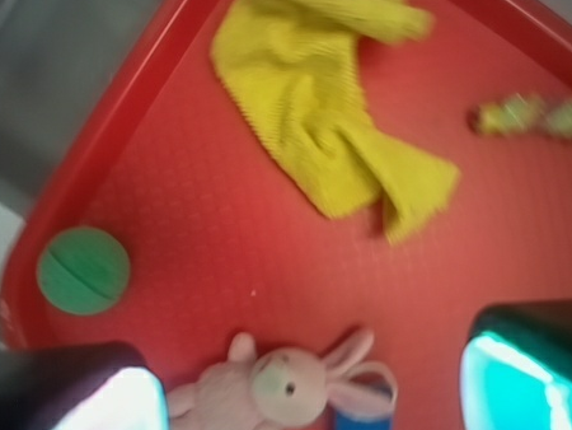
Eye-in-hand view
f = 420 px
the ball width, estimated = 3.8 centimetres
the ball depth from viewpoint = 17.3 centimetres
